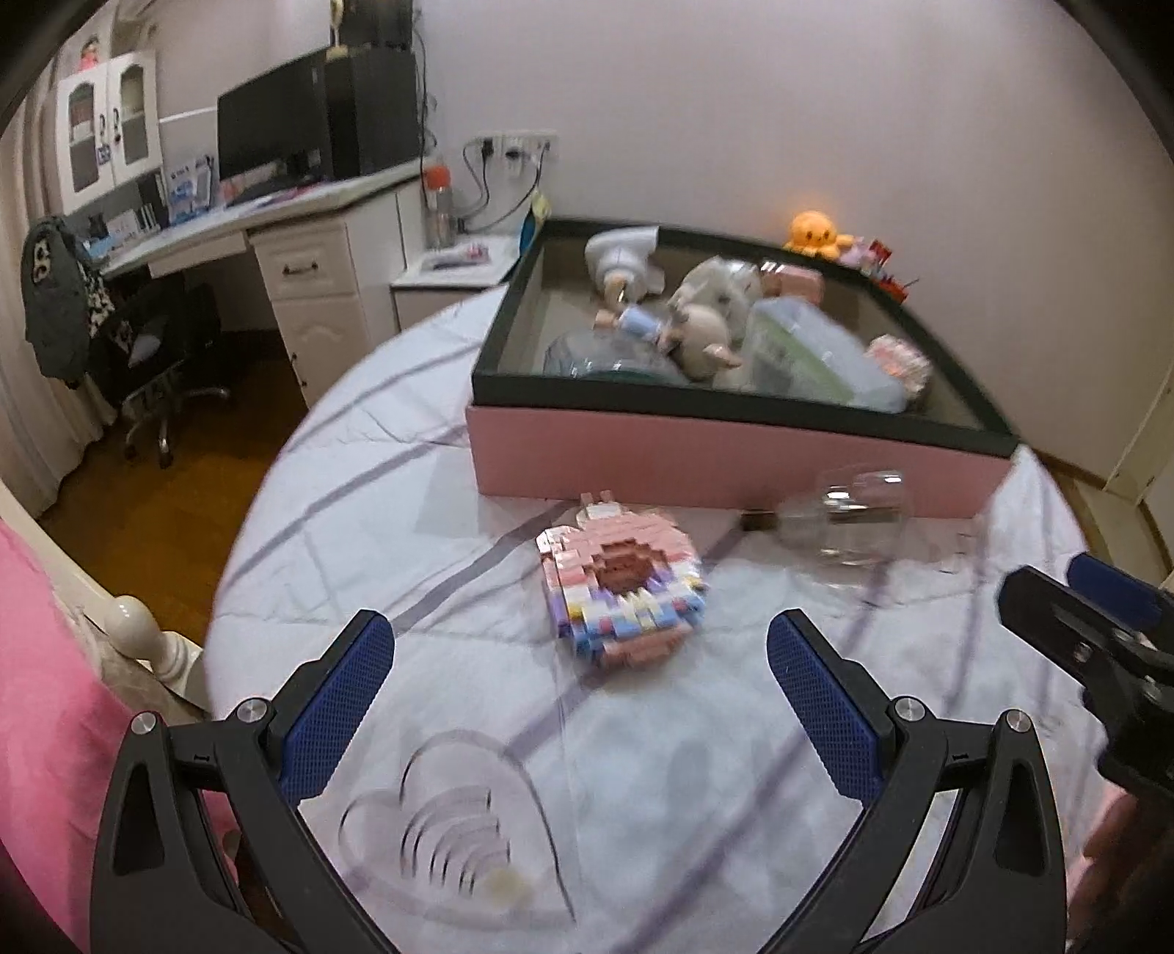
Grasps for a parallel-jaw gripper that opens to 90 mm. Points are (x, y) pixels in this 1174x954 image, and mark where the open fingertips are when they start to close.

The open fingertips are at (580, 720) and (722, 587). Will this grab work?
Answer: No

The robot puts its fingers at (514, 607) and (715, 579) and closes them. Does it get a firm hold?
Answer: Yes

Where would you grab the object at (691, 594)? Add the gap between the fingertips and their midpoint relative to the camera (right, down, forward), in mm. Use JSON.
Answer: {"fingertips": [[503, 562], [724, 613]], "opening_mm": 80, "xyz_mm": [13, 37, 152]}

